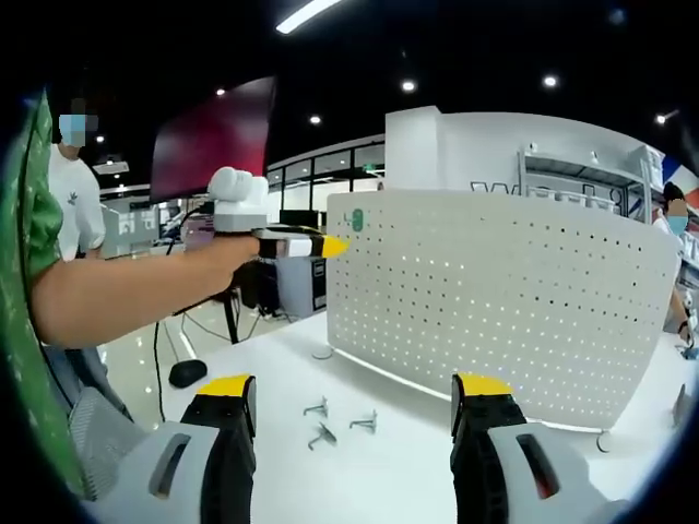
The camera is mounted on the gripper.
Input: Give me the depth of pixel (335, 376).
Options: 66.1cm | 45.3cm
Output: 45.3cm
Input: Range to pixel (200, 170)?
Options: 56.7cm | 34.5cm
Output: 56.7cm
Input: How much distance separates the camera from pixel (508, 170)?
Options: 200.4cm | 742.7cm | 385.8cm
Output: 200.4cm
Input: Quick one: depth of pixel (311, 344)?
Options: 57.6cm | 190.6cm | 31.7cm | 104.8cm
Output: 57.6cm
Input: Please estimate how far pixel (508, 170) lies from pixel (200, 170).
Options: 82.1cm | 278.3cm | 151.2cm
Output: 278.3cm
